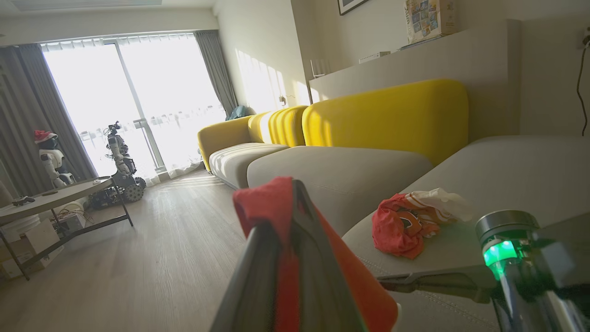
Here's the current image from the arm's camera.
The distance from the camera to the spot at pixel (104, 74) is 312 centimetres.
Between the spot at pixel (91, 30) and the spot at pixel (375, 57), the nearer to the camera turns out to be the spot at pixel (375, 57).
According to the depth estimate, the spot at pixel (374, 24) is 189 centimetres from the camera.
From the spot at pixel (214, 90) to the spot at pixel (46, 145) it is 229 centimetres.
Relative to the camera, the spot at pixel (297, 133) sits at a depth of 213 centimetres.
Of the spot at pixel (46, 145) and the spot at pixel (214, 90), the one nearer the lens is the spot at pixel (46, 145).
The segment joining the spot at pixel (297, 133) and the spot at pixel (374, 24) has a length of 114 centimetres.
